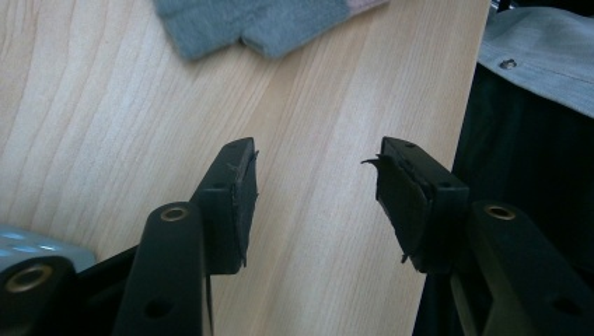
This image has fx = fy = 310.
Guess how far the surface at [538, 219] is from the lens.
20.9 centimeters
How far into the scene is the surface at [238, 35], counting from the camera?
17.7 centimeters
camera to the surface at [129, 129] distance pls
16.3 centimeters
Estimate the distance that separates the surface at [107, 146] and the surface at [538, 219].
27.6 centimeters
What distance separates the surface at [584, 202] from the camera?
21.0 centimeters
